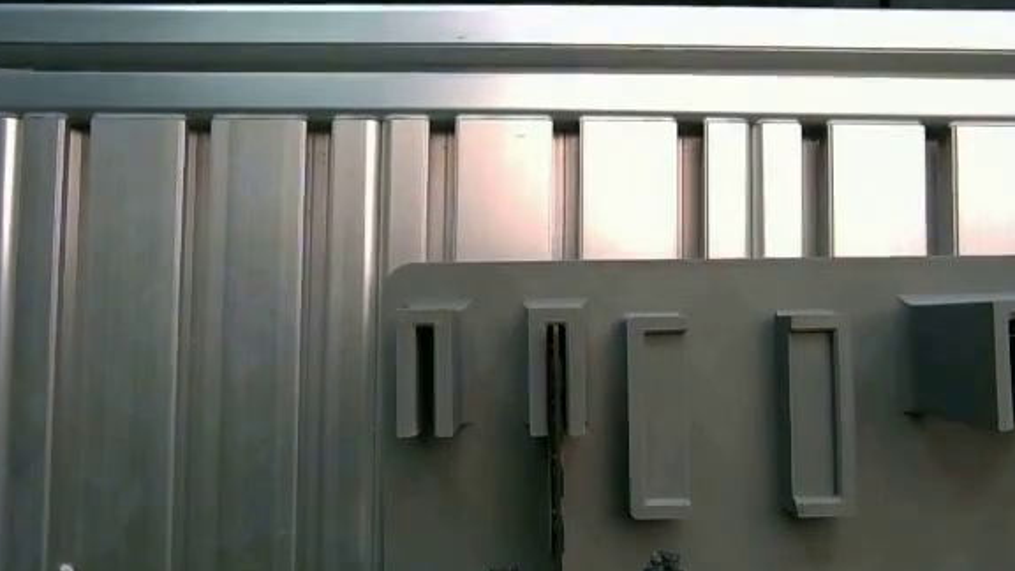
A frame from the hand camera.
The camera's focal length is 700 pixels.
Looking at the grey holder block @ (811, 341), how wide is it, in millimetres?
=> 20 mm
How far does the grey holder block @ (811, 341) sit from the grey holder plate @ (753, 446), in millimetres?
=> 36 mm
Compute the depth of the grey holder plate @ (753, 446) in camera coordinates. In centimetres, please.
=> 21.1 cm
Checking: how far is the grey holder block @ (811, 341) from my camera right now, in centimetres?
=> 20.5 cm
